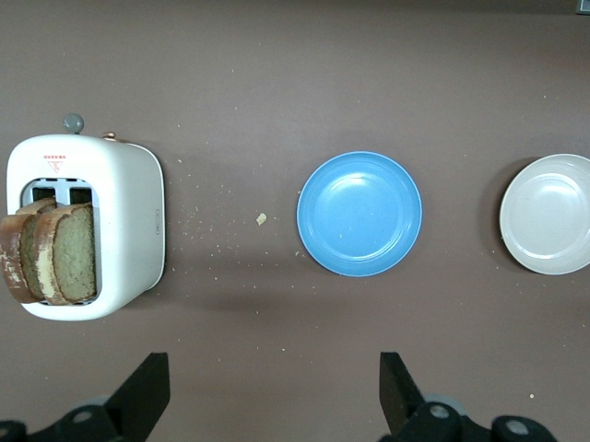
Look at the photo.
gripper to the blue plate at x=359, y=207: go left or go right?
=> Right.
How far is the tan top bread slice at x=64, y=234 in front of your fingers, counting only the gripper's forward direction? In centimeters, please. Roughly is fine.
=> Approx. 21 cm.
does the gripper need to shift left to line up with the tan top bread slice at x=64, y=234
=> Yes.
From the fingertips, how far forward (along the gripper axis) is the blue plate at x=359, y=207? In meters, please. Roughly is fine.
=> Approx. 0.42 m.
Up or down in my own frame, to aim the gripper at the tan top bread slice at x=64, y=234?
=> Up.
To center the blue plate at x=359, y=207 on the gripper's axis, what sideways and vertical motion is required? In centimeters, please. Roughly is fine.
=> Right 11 cm, up 5 cm.
